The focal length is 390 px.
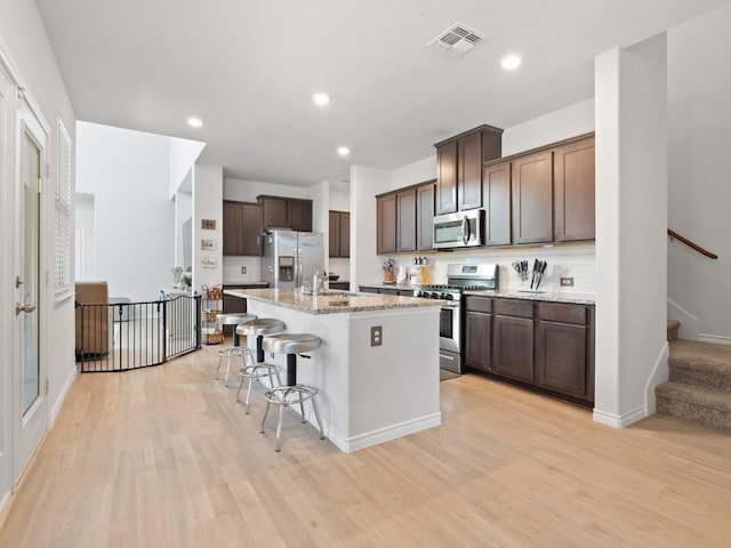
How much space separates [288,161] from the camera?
5832 millimetres

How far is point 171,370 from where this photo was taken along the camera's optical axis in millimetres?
4293

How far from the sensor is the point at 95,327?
4641mm

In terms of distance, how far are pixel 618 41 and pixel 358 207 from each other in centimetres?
384

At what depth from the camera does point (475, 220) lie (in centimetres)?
443

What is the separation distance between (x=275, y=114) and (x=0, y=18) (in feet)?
8.21

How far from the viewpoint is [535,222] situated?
386 cm

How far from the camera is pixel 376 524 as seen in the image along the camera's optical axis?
174 cm

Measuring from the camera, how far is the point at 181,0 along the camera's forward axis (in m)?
2.36

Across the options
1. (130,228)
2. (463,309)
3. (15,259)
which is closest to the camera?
(15,259)

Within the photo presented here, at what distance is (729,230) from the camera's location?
3.68 metres

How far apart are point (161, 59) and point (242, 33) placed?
0.81 meters

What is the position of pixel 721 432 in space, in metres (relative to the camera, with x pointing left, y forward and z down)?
(-2.49, 2.72, 1.11)

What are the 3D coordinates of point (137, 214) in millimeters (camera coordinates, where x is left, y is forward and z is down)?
(5187, 8867, -1365)

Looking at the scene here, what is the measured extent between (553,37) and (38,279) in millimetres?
3845

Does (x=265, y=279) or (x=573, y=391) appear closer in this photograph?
(x=573, y=391)

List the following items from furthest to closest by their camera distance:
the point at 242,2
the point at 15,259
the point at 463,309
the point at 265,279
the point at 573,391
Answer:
the point at 265,279 > the point at 463,309 > the point at 573,391 > the point at 242,2 > the point at 15,259

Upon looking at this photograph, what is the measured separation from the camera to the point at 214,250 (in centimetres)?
616

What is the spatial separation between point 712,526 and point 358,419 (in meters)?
1.78

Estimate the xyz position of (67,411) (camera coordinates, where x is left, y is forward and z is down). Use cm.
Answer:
(234, 307, 108)

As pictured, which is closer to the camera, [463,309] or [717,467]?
[717,467]

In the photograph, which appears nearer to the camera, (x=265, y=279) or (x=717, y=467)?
(x=717, y=467)

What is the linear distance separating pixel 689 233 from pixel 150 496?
5.00 meters
